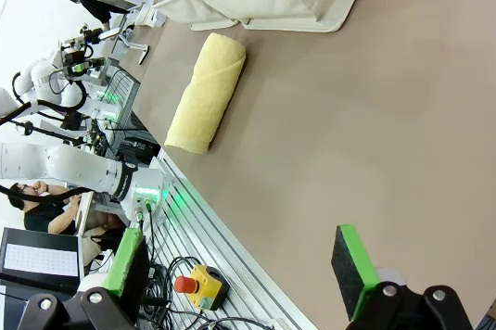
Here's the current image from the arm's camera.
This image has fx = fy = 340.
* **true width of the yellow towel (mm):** 80
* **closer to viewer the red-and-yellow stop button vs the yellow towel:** yellow towel
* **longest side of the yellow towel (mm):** 211
